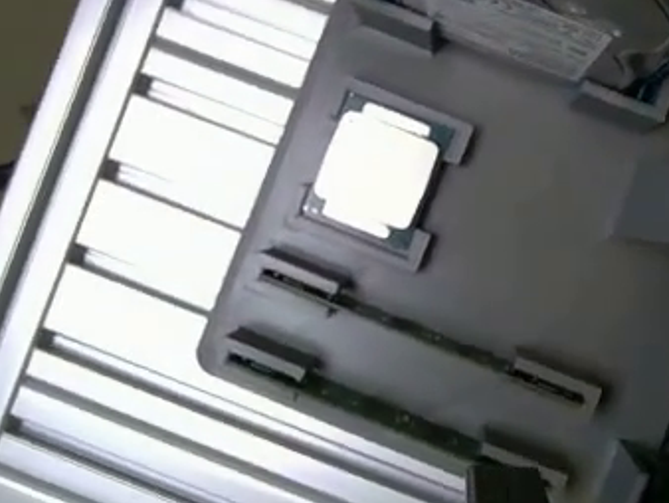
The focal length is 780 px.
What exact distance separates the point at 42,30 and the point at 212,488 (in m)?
1.089

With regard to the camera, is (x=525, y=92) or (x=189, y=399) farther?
(x=189, y=399)

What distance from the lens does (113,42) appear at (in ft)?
1.176

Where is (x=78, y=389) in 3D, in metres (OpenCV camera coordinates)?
(-0.110, 0.059, 0.362)

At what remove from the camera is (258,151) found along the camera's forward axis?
0.343 meters

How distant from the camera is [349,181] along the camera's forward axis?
1.036ft

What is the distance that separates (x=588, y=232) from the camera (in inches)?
12.37

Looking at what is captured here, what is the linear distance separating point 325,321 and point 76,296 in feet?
0.368

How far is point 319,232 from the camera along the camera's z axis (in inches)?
12.70

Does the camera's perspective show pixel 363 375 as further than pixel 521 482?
Yes

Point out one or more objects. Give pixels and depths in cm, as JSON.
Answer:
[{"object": "square processor chip", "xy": [379, 163], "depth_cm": 31.4}, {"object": "gray parts tray", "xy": [602, 307], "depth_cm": 31.4}, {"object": "ram", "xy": [406, 331], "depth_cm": 31.5}]

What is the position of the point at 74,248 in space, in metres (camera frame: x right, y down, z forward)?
(-0.113, -0.002, 0.361)

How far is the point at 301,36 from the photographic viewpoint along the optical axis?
33.8 cm

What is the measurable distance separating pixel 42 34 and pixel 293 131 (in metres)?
1.066

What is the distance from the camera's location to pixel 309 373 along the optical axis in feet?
1.087

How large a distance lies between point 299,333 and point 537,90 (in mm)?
143

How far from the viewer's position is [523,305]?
0.320 meters
